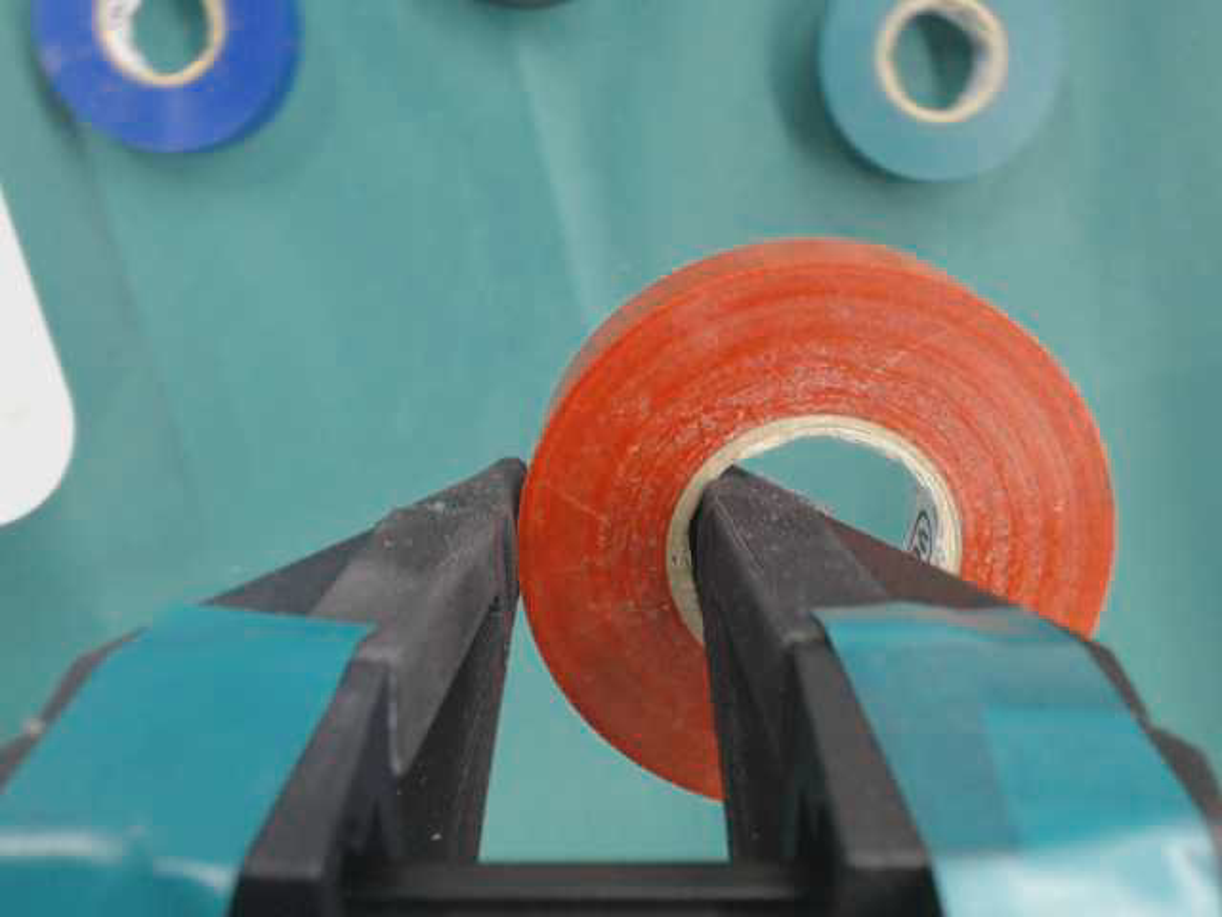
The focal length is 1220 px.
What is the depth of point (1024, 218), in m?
0.387
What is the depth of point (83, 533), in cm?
40.5
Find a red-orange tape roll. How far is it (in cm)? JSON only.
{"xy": [634, 453], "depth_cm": 14.1}
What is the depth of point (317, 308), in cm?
39.2
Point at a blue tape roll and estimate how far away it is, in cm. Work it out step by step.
Position in the image: (201, 106)
Endpoints: (50, 76), (289, 76)
Span in pixels = 289 - 50 = 239 px
Physical span ≈ 7.2 cm
Distance = focal length × physical span / span in pixels = 1220 × 7.2 / 239 = 36.8 cm
